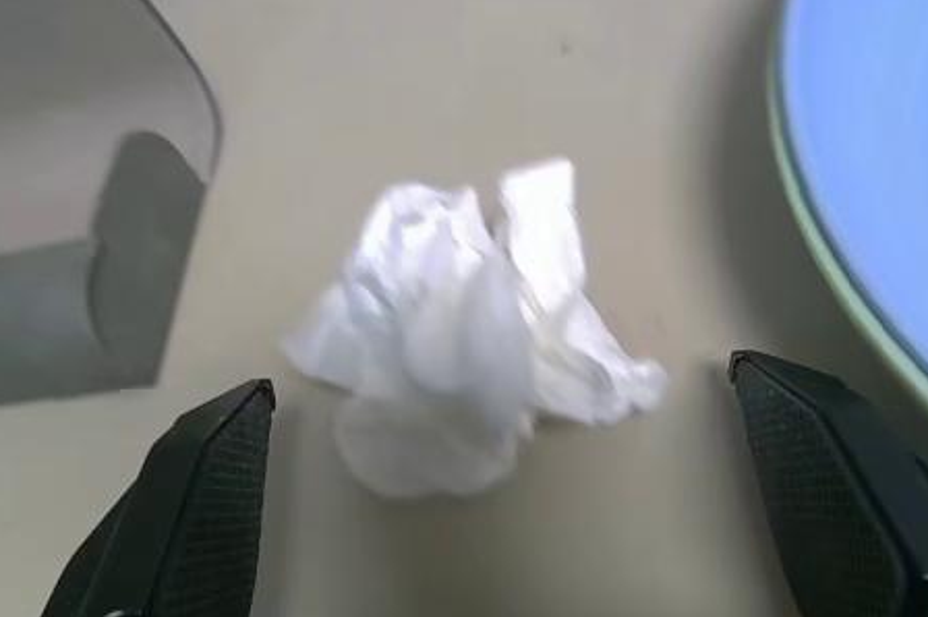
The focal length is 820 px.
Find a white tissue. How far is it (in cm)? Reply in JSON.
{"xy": [458, 334], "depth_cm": 13.1}
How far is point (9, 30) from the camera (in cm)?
19.0
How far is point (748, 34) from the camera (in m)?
0.170
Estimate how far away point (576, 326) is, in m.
0.134
